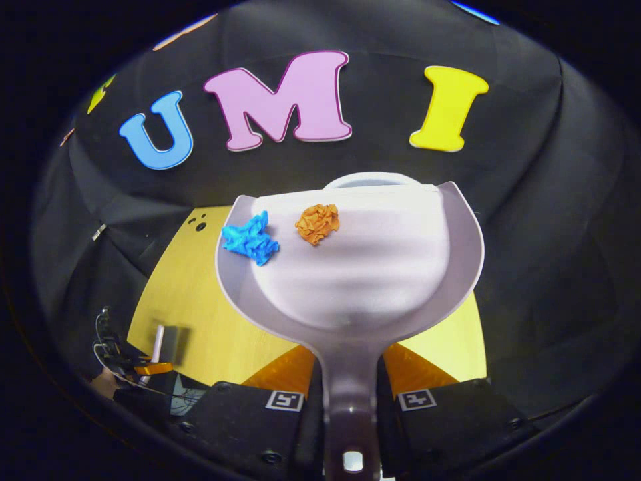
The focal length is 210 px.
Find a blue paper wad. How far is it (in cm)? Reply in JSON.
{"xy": [250, 239], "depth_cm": 16.9}
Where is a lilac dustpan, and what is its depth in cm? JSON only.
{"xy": [360, 280], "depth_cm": 16.4}
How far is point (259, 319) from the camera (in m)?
0.125
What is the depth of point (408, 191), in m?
0.184
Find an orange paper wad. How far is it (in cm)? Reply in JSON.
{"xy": [318, 223], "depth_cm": 18.2}
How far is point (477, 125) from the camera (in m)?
0.379
